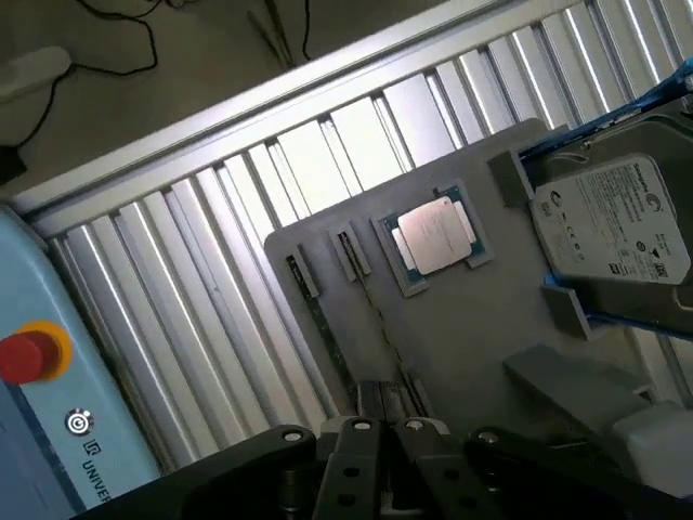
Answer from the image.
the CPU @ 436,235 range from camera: 27 centimeters
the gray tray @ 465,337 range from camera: 29 centimeters
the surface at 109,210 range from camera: 29 centimeters
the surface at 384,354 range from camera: 29 centimeters
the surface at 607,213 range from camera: 20 centimeters
